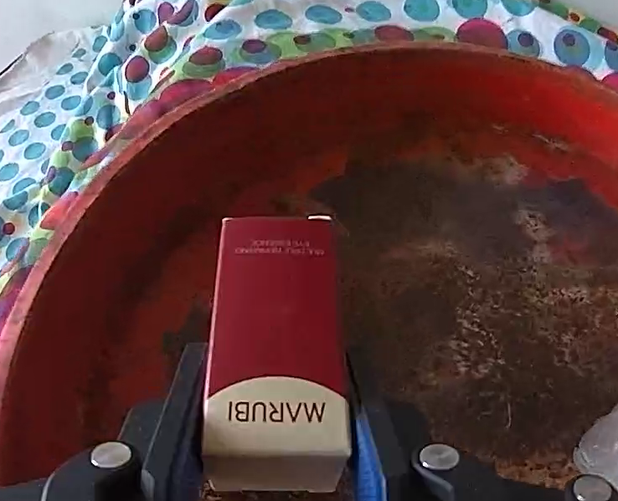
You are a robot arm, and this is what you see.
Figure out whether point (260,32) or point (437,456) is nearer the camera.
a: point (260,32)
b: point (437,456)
b

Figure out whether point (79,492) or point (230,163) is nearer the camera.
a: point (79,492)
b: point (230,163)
a

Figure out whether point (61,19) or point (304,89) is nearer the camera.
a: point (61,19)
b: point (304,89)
b

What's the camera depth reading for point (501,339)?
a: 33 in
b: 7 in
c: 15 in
b

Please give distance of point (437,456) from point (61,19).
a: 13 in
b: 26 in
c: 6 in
b

